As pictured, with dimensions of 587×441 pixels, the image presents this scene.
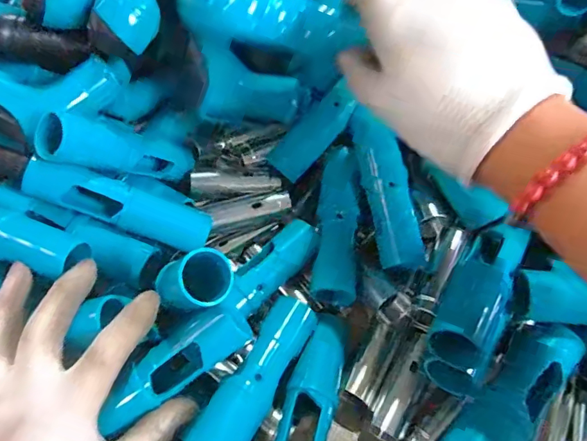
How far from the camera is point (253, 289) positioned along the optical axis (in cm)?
29.4

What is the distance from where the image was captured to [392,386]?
29.5 cm

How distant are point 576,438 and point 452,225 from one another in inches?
5.61

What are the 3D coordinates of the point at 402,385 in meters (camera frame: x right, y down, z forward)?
(0.066, 0.103, 0.296)

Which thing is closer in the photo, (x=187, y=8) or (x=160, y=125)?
(x=187, y=8)

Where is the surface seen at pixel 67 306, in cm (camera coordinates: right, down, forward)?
(-12.5, 4.8, 23.8)

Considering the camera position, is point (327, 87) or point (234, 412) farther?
point (327, 87)

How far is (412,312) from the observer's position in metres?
0.312

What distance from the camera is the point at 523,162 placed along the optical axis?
0.726 ft

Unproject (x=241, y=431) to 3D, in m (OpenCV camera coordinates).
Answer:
(-0.028, 0.112, 0.238)

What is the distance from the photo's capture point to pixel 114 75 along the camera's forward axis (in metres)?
0.303

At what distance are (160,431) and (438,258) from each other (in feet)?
0.680

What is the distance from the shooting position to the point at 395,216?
0.324m

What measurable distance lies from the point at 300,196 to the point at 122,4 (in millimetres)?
181

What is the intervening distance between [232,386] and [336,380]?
0.068 metres

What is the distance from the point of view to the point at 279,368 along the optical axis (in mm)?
264

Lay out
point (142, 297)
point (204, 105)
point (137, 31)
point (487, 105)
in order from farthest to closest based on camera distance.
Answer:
point (204, 105)
point (137, 31)
point (142, 297)
point (487, 105)

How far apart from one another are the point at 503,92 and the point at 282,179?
16.7cm

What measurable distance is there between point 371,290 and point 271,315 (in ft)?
0.250

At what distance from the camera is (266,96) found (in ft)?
1.123

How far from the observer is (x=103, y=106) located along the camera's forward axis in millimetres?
308

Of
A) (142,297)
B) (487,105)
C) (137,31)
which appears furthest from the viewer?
(137,31)

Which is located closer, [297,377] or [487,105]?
[487,105]
